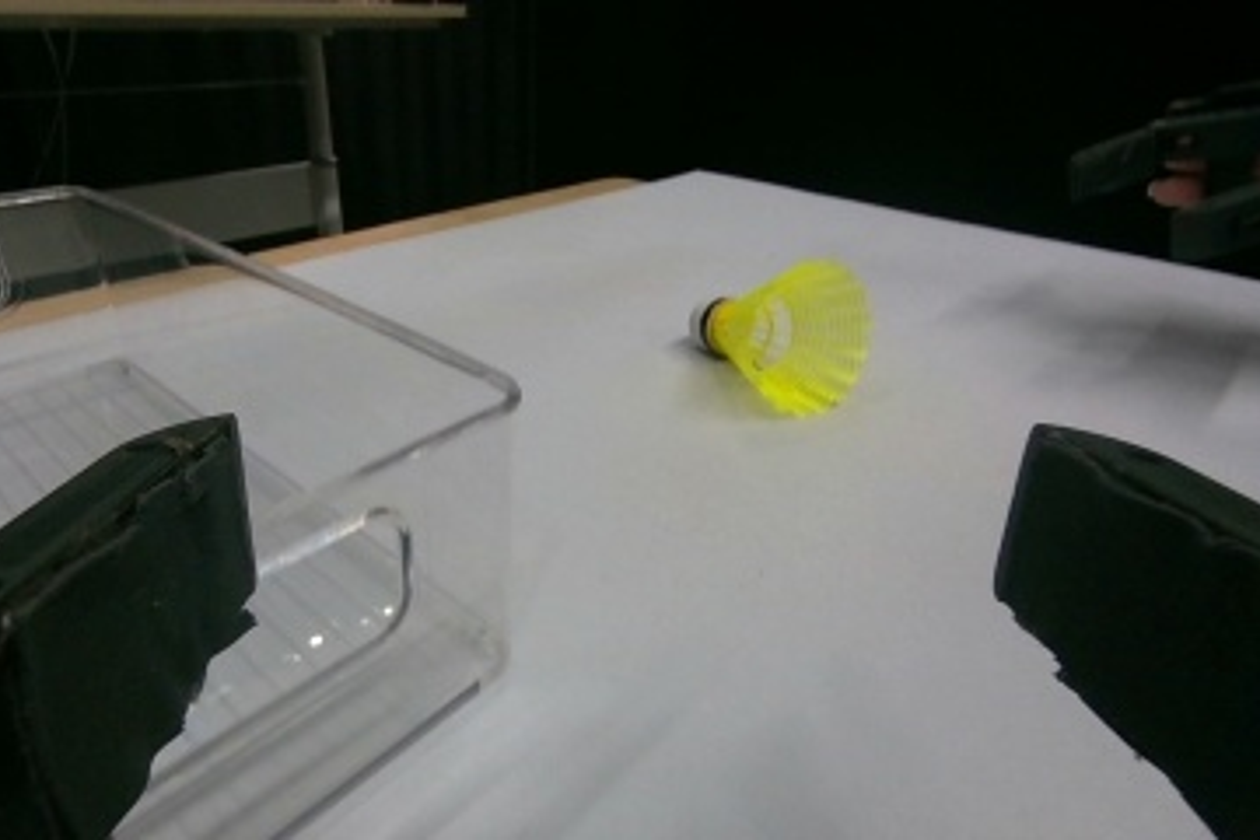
depth at the yellow plastic shuttlecock: 33.2 cm.
the yellow plastic shuttlecock width across: 5.9 cm.
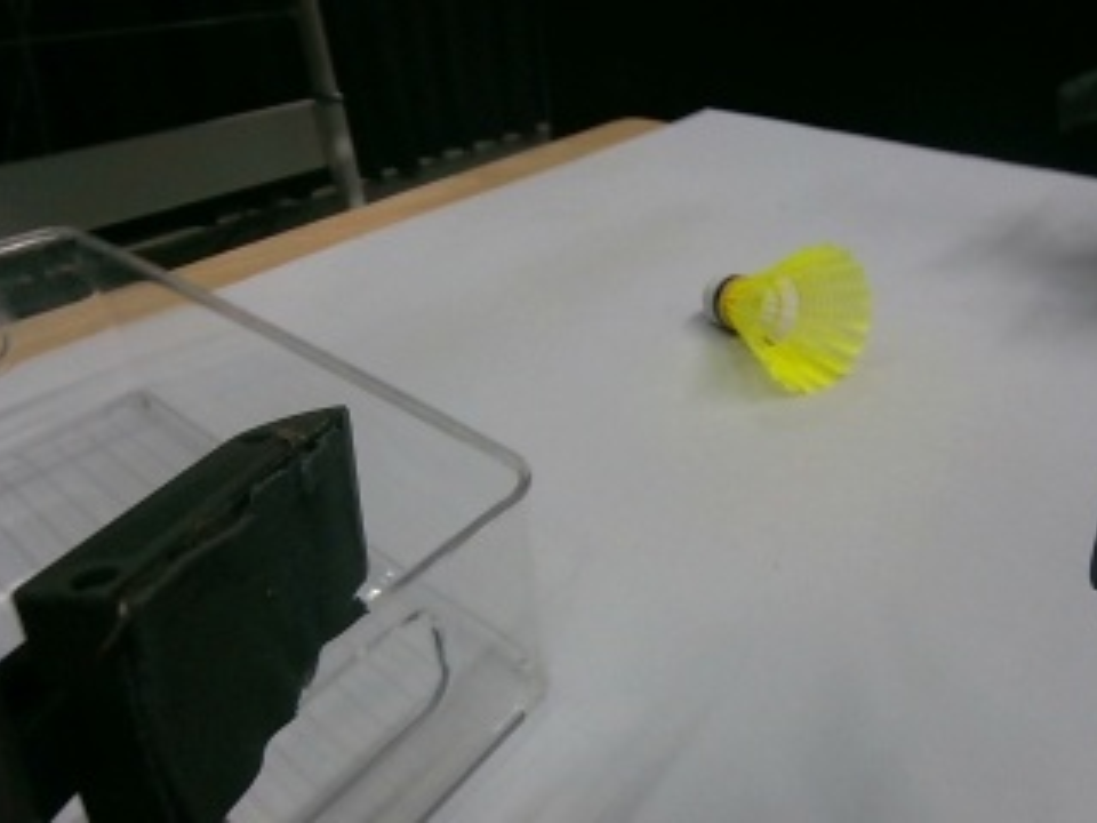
depth at the yellow plastic shuttlecock: 34.6 cm.
